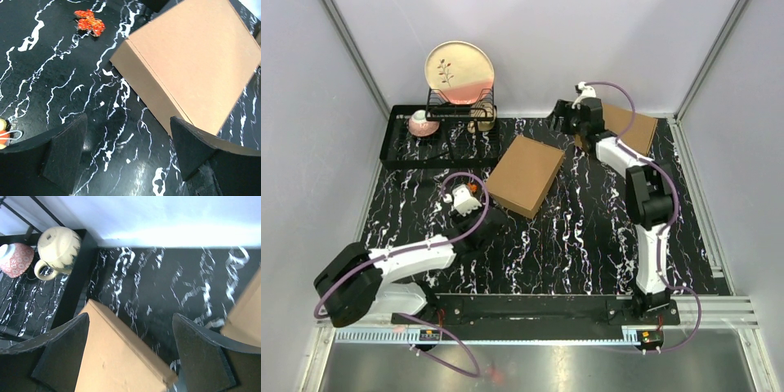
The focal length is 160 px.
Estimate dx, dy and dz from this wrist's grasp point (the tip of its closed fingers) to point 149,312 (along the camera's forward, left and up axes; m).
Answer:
(0.146, -0.033, -0.012)

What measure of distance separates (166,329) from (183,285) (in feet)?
0.274

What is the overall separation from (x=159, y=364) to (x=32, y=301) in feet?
1.353

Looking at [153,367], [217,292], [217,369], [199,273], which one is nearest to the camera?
[217,369]

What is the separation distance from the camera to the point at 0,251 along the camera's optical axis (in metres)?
0.460

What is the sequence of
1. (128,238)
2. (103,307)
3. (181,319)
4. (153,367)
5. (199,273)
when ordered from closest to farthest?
(181,319) → (153,367) → (199,273) → (103,307) → (128,238)

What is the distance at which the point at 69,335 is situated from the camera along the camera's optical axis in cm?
10.2

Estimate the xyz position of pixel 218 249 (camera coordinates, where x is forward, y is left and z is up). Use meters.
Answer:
(0.275, -0.149, 0.080)

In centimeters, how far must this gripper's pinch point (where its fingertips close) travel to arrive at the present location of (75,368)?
6.2

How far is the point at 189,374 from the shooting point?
10.6cm

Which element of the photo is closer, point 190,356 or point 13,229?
point 190,356

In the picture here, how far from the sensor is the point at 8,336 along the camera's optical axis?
38.3 centimetres

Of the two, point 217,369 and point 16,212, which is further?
point 16,212

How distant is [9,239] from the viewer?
19.86 inches

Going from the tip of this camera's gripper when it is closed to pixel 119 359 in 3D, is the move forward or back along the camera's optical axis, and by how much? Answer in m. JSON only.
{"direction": "forward", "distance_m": 0.076}

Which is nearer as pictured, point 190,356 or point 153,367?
point 190,356

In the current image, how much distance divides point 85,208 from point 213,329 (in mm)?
324

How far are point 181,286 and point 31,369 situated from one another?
258mm

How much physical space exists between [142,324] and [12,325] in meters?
0.413

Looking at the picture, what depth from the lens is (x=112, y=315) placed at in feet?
0.977

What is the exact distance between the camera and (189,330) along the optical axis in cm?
10.4

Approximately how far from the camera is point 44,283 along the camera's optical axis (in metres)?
0.458

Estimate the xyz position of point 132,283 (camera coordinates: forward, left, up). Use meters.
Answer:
(0.330, 0.000, 0.026)

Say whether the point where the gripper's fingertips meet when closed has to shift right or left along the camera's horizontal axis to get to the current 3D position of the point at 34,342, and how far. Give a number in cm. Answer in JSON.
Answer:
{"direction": "left", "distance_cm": 4.8}

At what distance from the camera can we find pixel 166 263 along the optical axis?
1.014ft

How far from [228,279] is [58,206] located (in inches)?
14.03

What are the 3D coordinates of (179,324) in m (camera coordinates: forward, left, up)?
(0.127, -0.038, -0.022)
